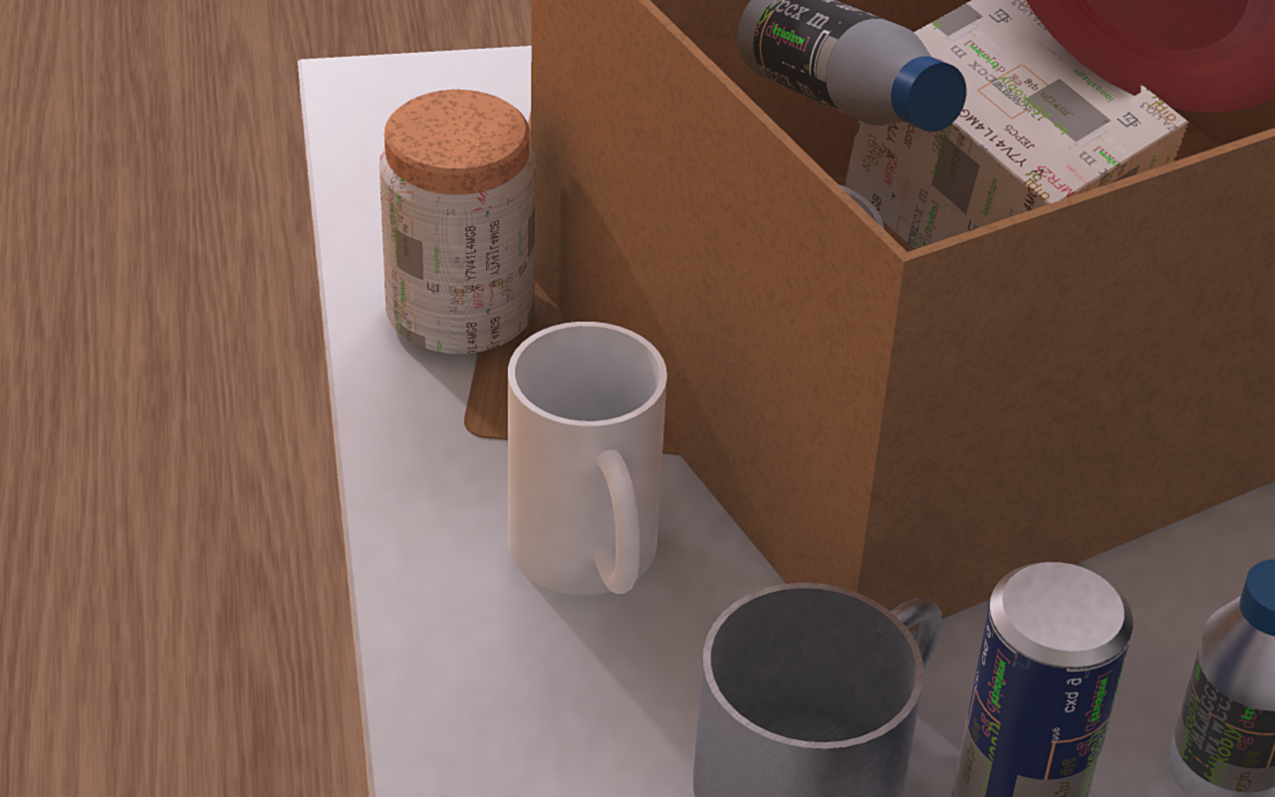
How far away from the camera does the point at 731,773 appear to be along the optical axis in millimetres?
919

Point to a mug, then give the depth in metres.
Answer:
[585, 463], 0.994 metres

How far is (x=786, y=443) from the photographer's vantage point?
101.2cm

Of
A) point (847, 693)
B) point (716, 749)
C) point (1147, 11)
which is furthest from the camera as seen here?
point (1147, 11)

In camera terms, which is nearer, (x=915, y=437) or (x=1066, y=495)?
(x=915, y=437)

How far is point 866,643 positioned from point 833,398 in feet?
0.331

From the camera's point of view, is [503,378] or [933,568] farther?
[503,378]

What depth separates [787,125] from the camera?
123.8 cm

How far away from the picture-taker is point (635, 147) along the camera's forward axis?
3.462 feet

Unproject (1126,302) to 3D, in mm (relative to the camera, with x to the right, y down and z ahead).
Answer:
(201, -40, 966)

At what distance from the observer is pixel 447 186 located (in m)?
1.093

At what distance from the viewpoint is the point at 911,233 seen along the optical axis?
1.125m

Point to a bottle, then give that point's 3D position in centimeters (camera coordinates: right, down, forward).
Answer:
(851, 62), at (9.3, -14.6, 101.9)

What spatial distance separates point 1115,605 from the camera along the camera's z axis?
87.0 centimetres

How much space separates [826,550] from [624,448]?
0.099 m

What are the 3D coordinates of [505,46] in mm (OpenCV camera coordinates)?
(-171, -457, 3047)

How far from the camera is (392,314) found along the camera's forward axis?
1.164 meters

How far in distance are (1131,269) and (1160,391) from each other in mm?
87

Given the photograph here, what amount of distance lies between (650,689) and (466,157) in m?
0.267
